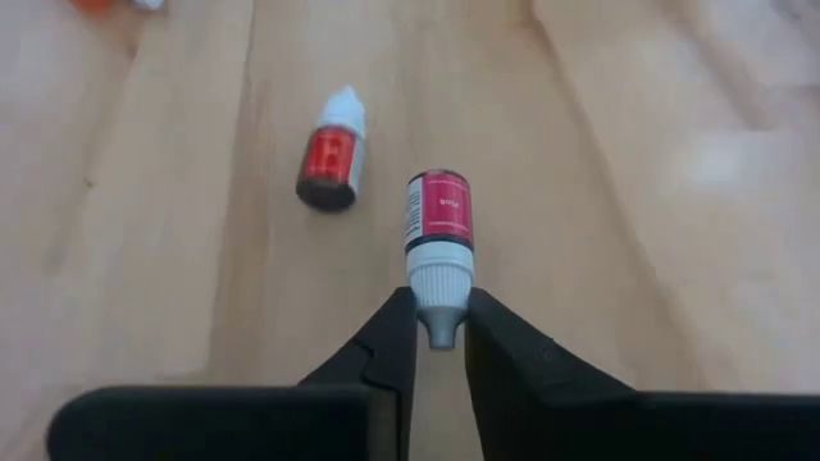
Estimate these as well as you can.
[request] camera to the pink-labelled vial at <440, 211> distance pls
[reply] Looks like 10.6 cm.
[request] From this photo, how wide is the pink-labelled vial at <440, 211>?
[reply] My estimate is 1.6 cm.
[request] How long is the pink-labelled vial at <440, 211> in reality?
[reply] 4.6 cm end to end.
